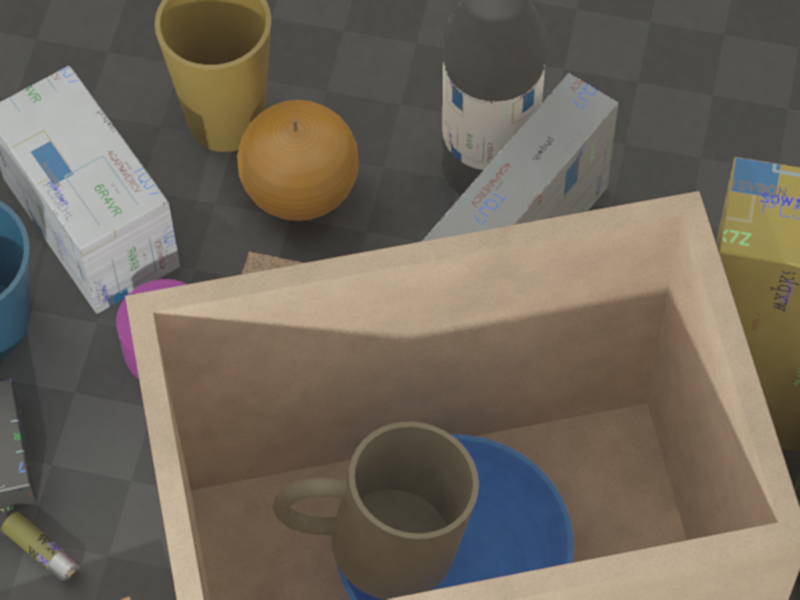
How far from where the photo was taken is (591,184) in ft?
4.673

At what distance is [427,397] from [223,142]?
24.9cm

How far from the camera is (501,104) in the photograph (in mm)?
1357

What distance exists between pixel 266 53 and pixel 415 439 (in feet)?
0.932

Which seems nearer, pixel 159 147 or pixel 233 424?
pixel 233 424

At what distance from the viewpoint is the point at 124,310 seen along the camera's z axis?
4.529 ft

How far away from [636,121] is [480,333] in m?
0.281

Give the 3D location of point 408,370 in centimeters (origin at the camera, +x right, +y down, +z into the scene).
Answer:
(0.5, 3.9, 128.2)

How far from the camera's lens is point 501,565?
1.329 m

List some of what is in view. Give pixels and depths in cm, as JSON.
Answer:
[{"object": "box", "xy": [85, 189], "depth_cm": 137.0}, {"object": "cup", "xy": [217, 41], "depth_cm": 145.7}]

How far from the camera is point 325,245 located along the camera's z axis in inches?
56.74

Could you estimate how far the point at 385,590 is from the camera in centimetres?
126.6

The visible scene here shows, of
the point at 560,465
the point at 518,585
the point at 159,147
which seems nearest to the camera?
the point at 518,585

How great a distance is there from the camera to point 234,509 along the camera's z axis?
1.352 meters

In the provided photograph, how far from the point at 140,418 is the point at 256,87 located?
21.5cm

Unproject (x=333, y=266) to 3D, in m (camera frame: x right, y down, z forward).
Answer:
(-0.034, -0.017, 1.180)

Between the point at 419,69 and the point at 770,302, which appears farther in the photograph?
the point at 419,69

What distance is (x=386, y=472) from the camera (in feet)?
4.225
